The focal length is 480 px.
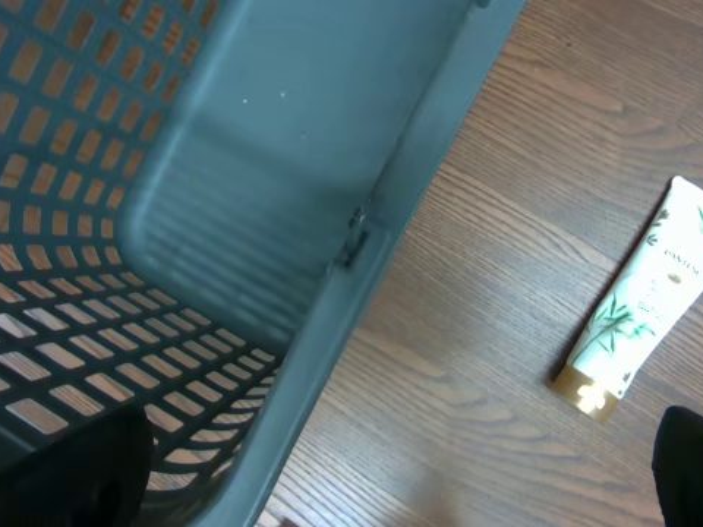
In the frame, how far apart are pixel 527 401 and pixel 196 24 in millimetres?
453

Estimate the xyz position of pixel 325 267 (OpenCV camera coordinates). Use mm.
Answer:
(-22, 3, 447)

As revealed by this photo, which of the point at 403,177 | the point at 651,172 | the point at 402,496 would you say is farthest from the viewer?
the point at 402,496

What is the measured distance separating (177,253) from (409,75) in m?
0.279

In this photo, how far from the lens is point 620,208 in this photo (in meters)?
0.395

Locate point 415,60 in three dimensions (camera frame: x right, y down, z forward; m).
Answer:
(0.060, -0.187, 0.435)

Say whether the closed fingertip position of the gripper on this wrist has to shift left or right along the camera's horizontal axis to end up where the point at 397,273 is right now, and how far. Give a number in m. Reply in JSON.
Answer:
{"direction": "right", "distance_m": 0.035}

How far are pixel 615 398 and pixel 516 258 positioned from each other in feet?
0.459

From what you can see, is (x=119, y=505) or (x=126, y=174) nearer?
(x=119, y=505)

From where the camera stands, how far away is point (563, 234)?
404mm

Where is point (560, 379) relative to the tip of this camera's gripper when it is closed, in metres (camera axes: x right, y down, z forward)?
(0.164, 0.062, 0.282)

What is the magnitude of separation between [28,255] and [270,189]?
0.195 metres

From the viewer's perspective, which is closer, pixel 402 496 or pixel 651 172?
pixel 651 172

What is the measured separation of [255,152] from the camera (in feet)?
1.526

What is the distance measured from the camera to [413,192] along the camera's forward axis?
0.153 m

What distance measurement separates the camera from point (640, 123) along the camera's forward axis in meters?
0.393

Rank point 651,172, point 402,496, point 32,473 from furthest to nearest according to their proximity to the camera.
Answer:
point 402,496 → point 651,172 → point 32,473

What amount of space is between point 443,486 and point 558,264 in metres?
0.225

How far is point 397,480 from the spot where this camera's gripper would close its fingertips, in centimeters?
37.5

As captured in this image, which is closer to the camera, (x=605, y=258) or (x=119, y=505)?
(x=119, y=505)

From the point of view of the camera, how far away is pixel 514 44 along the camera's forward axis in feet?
1.378

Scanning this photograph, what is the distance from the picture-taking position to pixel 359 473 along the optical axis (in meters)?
0.437

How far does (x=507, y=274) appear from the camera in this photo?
414 millimetres

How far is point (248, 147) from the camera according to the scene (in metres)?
0.467

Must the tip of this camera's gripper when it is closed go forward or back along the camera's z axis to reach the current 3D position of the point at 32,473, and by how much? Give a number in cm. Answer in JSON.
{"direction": "back", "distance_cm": 2.6}

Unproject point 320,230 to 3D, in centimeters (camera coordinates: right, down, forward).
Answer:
(-2.8, -3.1, 44.9)

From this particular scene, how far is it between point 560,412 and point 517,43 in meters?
0.334
